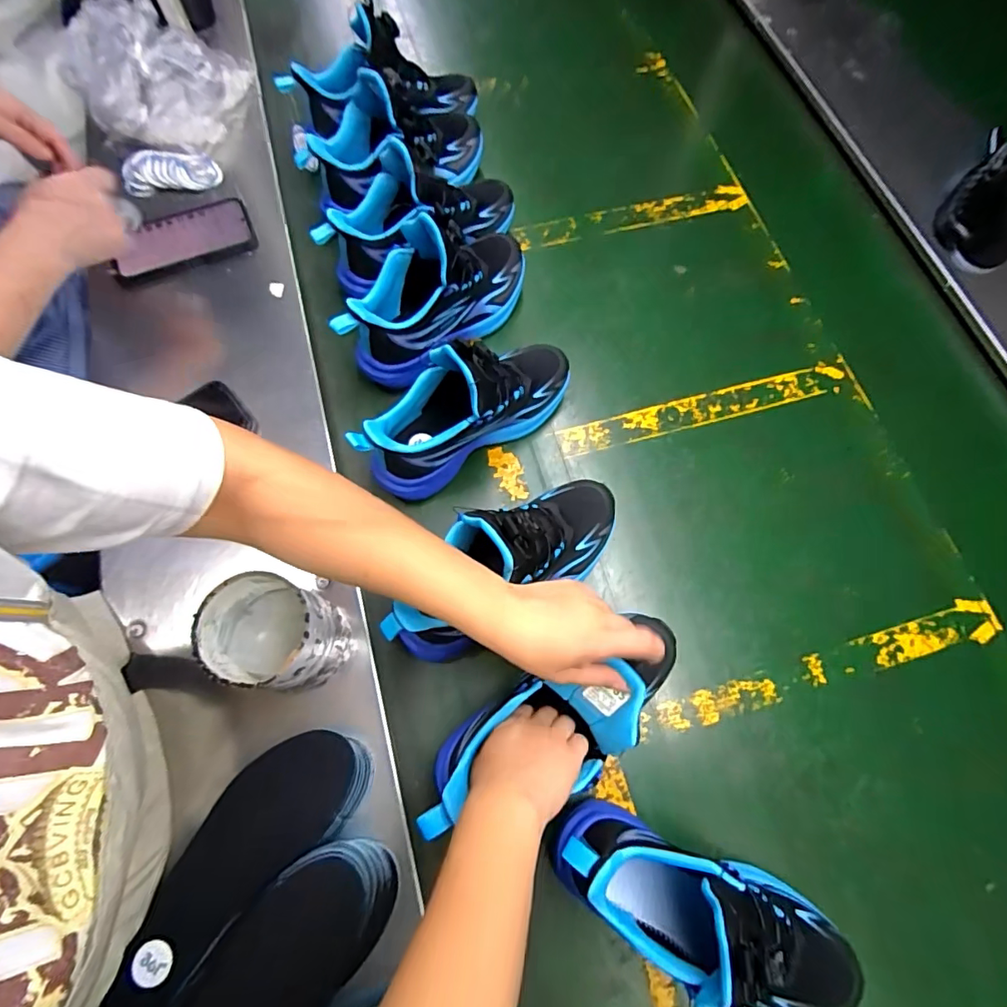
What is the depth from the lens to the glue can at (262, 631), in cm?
43.0
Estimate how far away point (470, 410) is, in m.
0.48
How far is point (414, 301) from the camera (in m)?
0.51
